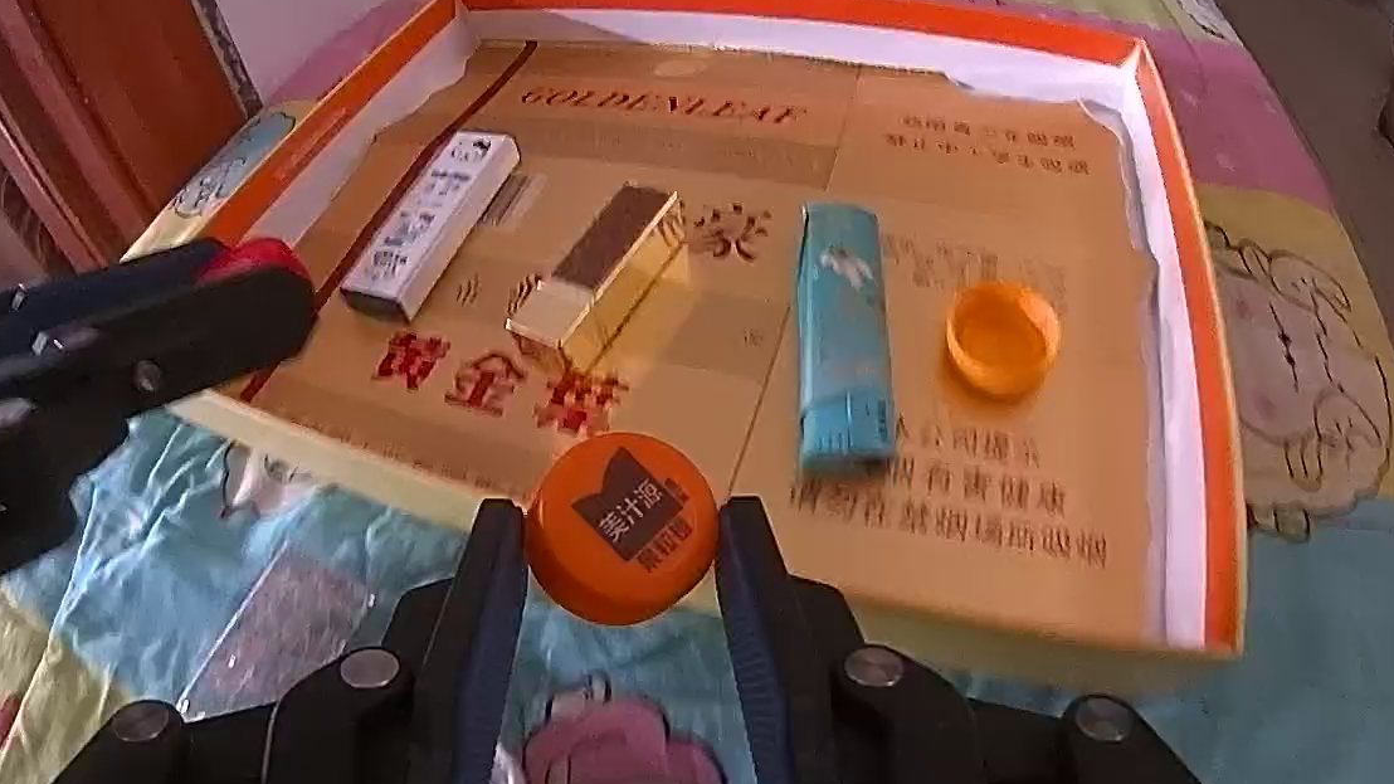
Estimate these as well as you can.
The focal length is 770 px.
The orange printed cap sits four inches from the camera.
From the look of it, the orange-rimmed cardboard tray is seven inches from the camera.
